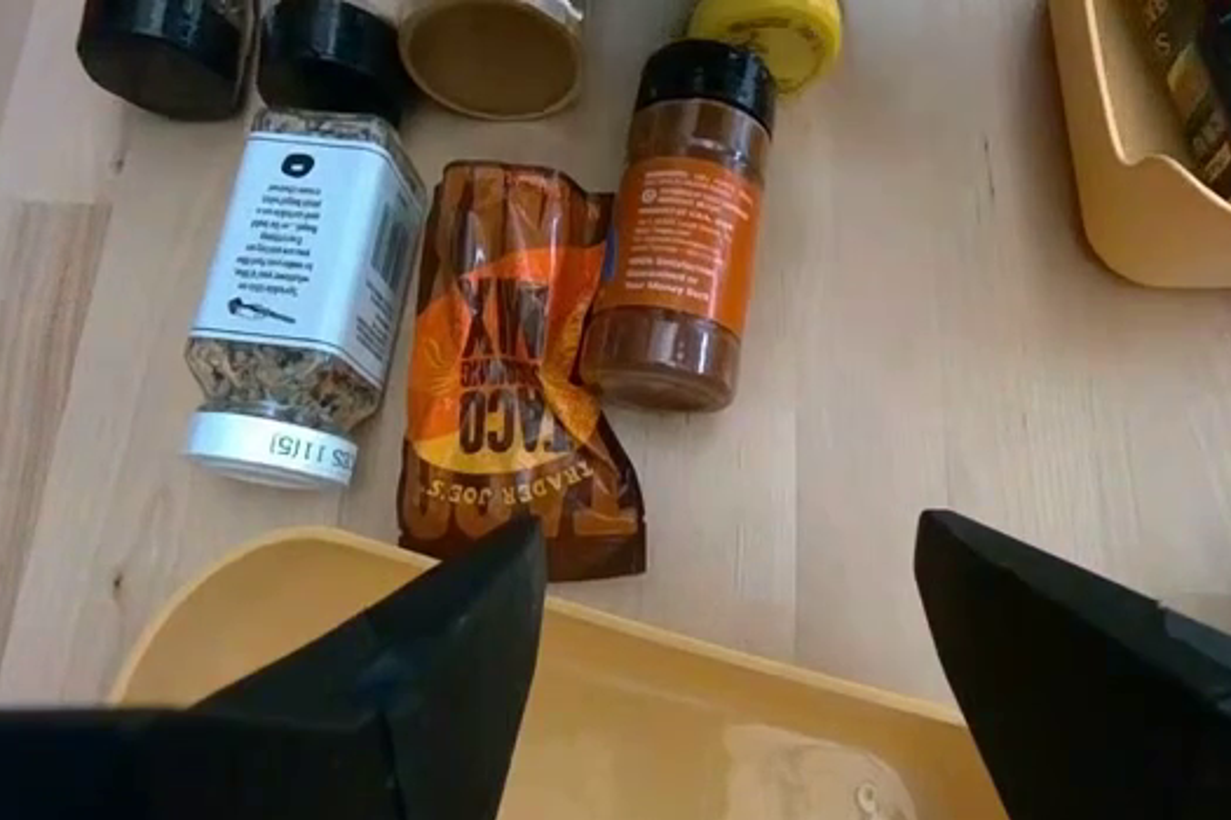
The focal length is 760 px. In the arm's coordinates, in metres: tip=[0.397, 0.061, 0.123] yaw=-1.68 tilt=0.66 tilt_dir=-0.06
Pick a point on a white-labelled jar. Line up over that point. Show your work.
White-labelled jar: at (294, 282)
Going straight down, the gripper lands at: (706, 606)
Gap right in the picture ≈ -0.112 m
Gap up in the picture ≈ 0.083 m
Picture right, in the arm's axes = (cos(yaw), sin(yaw)) = (cos(-1.68), sin(-1.68)) = (-0.109, -0.994)
Picture up, in the arm's axes = (-sin(yaw), cos(yaw)) = (0.994, -0.109)
Move = gap right · picture right + gap up · picture up = -0.112 · (-0.109, -0.994) + 0.083 · (0.994, -0.109) = (0.095, 0.102) m
Target = tip + move = (0.397, 0.061) + (0.095, 0.102) = (0.492, 0.163) m
Distance to move = √(0.095² + 0.102²) = 0.139 m
Lined up to begin with (within 0.02 m)? 0.139 ≥ 0.02, so no
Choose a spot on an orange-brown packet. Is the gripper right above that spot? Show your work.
Orange-brown packet: at (512, 376)
Going straight down, the gripper lands at: (706, 606)
Gap right in the picture ≈ -0.055 m
Gap up in the picture ≈ 0.063 m
Picture right, in the arm's axes = (cos(yaw), sin(yaw)) = (cos(-1.68), sin(-1.68)) = (-0.109, -0.994)
Picture up, in the arm's axes = (-sin(yaw), cos(yaw)) = (0.994, -0.109)
Move = gap right · picture right + gap up · picture up = -0.055 · (-0.109, -0.994) + 0.063 · (0.994, -0.109) = (0.069, 0.048) m
Target = tip + move = (0.397, 0.061) + (0.069, 0.048) = (0.466, 0.109) m
Distance to move = √(0.069² + 0.048²) = 0.084 m
Lined up (within 0.02 m)? 0.084 ≥ 0.02, so no
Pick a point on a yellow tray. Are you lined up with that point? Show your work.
Yellow tray: at (610, 654)
Going straight down, the gripper lands at: (706, 606)
Gap right in the picture ≈ -0.028 m
Gap up in the picture ≈ -0.014 m
Picture right, in the arm's axes = (cos(yaw), sin(yaw)) = (cos(-1.68), sin(-1.68)) = (-0.109, -0.994)
Picture up, in the arm's axes = (-sin(yaw), cos(yaw)) = (0.994, -0.109)
Move = gap right · picture right + gap up · picture up = -0.028 · (-0.109, -0.994) + (-0.014) · (0.994, -0.109) = (-0.011, 0.029) m
Target = tip + move = (0.397, 0.061) + (-0.011, 0.029) = (0.386, 0.090) m
Distance to move = √((-0.011)² + 0.029²) = 0.031 m
Lined up (within 0.02 m)? 0.031 ≥ 0.02, so no
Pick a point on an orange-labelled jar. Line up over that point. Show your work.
Orange-labelled jar: at (678, 233)
Going straight down, the gripper lands at: (706, 606)
Gap right in the picture ≈ -0.007 m
Gap up in the picture ≈ 0.099 m
Picture right, in the arm's axes = (cos(yaw), sin(yaw)) = (cos(-1.68), sin(-1.68)) = (-0.109, -0.994)
Picture up, in the arm's axes = (-sin(yaw), cos(yaw)) = (0.994, -0.109)
Move = gap right · picture right + gap up · picture up = -0.007 · (-0.109, -0.994) + 0.099 · (0.994, -0.109) = (0.099, -0.004) m
Target = tip + move = (0.397, 0.061) + (0.099, -0.004) = (0.496, 0.057) m
Distance to move = √(0.099² + (-0.004)²) = 0.099 m
Lined up to begin with (within 0.02 m)? 0.099 ≥ 0.02, so no
